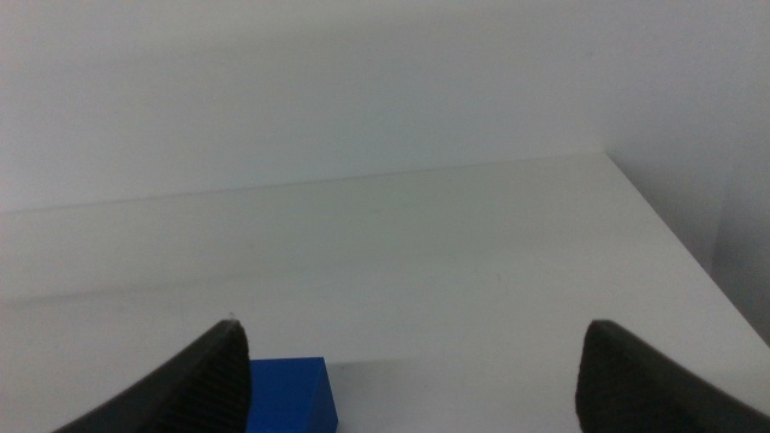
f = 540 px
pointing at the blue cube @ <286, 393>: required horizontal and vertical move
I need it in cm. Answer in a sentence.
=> I'd say 5.6cm to the left and 11.1cm down.
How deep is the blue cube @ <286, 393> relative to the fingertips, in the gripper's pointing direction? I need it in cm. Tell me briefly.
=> 13.3cm or so.
